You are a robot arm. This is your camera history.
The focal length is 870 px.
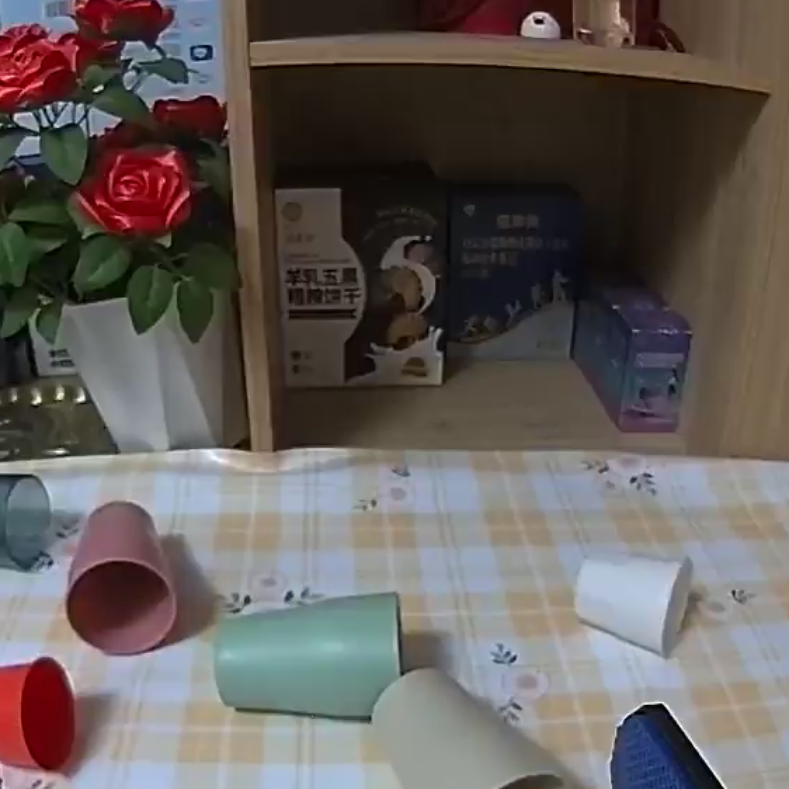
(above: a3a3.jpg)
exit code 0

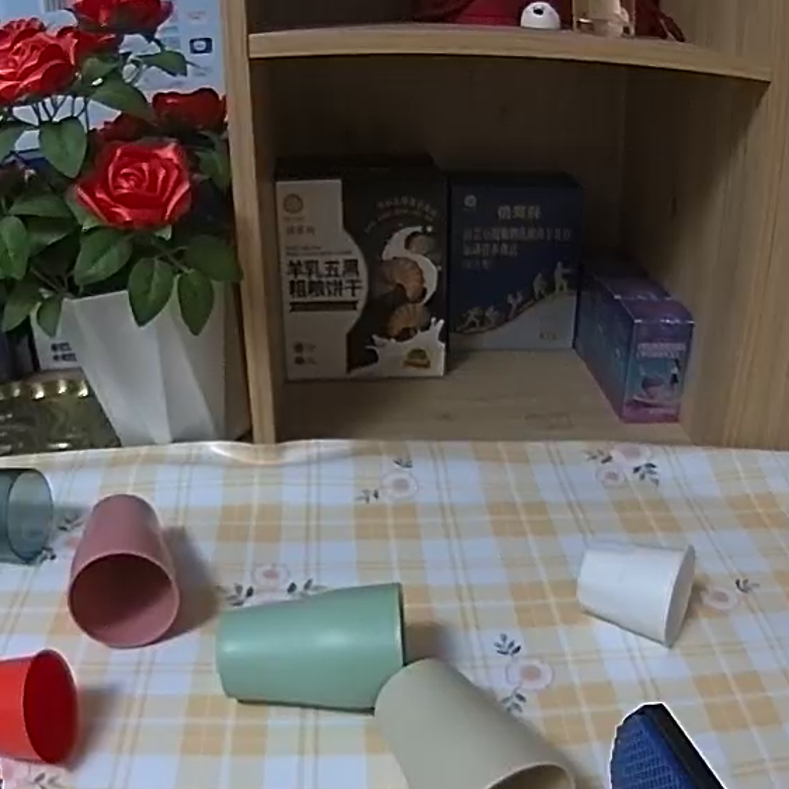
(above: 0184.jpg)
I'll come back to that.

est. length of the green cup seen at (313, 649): 4.3 inches.
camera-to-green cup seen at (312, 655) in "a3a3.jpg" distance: 18.8 inches.
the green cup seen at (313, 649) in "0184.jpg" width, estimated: 2.6 inches.
